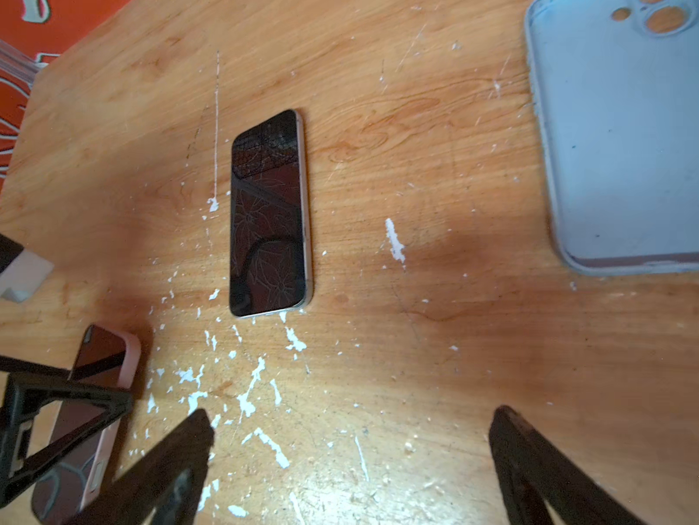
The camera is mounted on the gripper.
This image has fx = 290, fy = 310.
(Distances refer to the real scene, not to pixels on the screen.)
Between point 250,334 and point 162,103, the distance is 294 millimeters.
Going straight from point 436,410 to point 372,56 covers 226 millimeters.
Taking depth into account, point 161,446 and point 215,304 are 172 millimeters apart.
